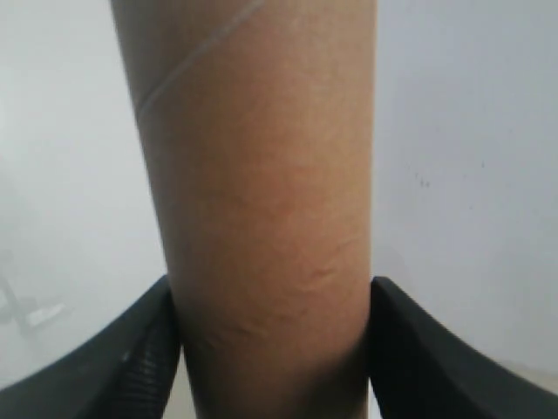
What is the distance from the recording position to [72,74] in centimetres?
69.2

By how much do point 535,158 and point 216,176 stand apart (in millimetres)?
579

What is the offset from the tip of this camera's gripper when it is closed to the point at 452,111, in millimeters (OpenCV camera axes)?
(241, -141, 475)

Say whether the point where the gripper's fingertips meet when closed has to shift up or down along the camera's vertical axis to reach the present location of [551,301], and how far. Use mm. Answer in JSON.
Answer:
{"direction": "down", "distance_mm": 125}

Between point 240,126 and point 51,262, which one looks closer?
point 240,126

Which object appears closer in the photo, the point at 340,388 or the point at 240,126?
the point at 240,126

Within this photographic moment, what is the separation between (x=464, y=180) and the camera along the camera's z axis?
2.058ft

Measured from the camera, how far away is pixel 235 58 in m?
0.069

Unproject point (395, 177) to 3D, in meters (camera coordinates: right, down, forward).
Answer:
(0.192, -0.022, 0.704)

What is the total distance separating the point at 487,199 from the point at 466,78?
6.90 inches

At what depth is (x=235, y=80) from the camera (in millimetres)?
70

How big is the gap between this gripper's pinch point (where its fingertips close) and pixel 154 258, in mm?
798

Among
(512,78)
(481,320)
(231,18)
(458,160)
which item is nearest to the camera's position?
(231,18)

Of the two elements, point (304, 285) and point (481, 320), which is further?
point (481, 320)

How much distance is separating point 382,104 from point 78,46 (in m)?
0.484

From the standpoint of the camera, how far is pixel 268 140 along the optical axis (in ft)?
0.242

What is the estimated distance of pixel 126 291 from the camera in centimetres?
84.7

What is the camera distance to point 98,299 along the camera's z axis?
0.818m

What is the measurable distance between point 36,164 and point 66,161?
45 mm

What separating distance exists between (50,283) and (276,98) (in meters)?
0.826

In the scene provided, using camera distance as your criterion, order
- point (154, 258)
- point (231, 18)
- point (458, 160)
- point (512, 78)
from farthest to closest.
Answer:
point (154, 258)
point (458, 160)
point (512, 78)
point (231, 18)

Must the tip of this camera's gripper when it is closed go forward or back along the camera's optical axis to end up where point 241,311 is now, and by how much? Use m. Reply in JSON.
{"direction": "back", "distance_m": 0.033}

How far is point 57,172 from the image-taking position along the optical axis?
72.9cm

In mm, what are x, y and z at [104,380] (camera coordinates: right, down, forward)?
(-27, 30, 68)

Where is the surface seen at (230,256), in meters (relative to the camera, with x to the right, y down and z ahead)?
(-0.009, 0.012, 0.082)

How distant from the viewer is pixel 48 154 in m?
0.713

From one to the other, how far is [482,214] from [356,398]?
59.5 centimetres
